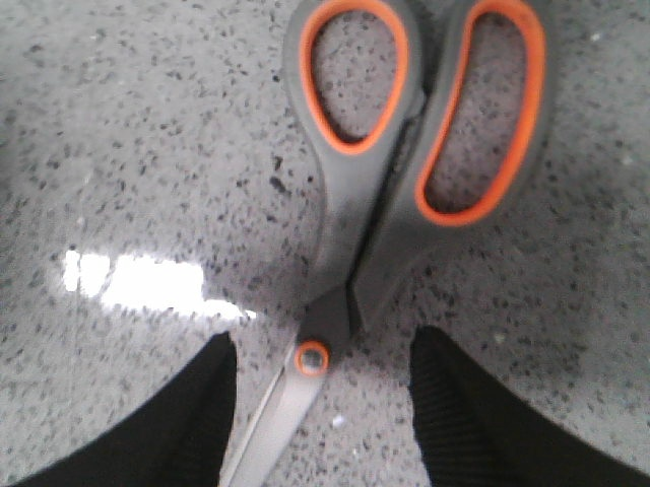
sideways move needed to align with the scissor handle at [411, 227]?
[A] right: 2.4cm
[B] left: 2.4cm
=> [A] right: 2.4cm
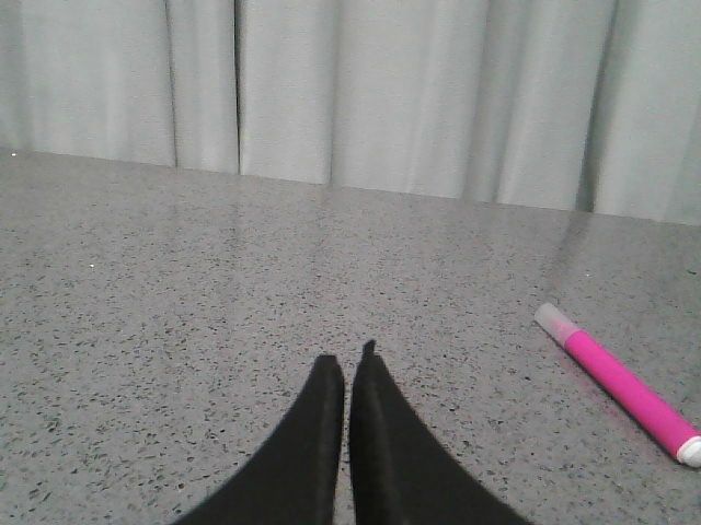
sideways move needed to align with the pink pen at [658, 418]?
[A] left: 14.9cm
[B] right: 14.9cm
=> [B] right: 14.9cm
